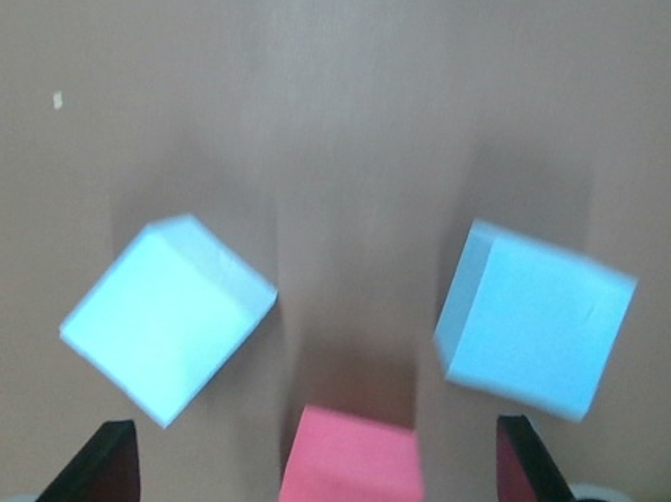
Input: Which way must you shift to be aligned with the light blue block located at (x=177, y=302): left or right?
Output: left
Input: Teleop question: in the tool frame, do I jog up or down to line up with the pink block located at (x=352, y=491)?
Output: down
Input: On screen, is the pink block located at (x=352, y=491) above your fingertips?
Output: Nope.
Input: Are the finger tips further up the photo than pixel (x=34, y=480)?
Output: Yep.
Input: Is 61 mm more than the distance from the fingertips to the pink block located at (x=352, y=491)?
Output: Nope.
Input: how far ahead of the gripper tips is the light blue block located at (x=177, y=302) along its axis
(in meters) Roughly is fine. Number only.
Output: 0.09
